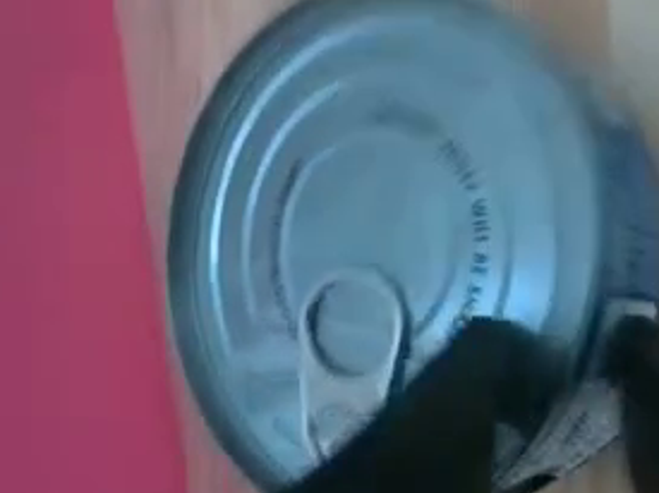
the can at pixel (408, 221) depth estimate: 0.108 m.
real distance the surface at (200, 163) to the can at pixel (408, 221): 0.040 m.
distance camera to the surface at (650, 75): 0.117 m.
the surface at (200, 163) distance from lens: 0.131 m.
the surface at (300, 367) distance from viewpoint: 0.116 m.
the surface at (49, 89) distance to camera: 0.212 m.
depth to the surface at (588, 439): 0.103 m.
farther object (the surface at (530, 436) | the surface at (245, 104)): The surface at (245, 104).
